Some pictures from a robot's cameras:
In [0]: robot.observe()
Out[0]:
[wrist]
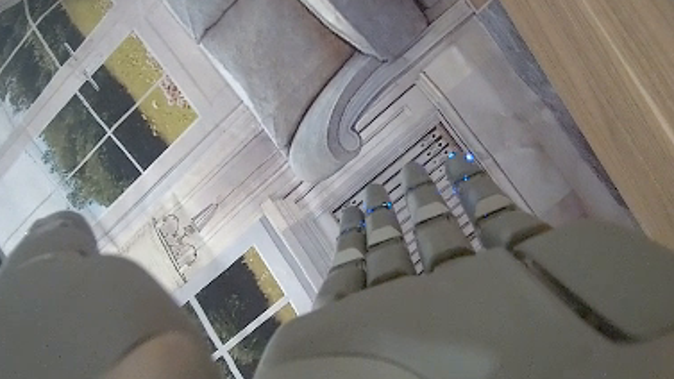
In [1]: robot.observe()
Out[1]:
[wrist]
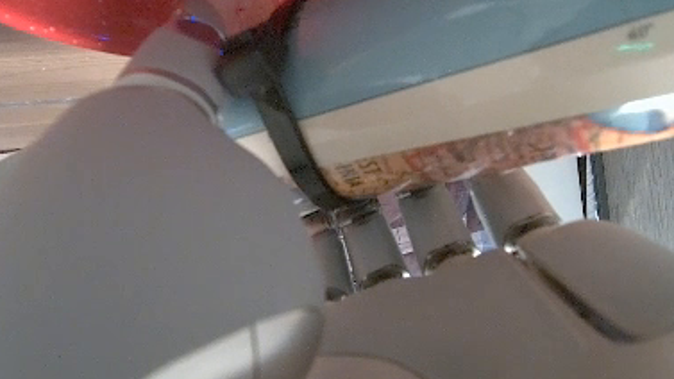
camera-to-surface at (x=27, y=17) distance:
12.5 centimeters
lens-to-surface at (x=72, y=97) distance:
39.9 centimeters
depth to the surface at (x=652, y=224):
177.8 centimeters
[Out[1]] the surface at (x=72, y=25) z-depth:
14.0 centimeters
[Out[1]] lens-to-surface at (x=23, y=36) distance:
25.4 centimeters
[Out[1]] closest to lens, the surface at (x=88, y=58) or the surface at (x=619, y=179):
The surface at (x=88, y=58)
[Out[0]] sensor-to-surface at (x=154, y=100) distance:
59.3 centimeters
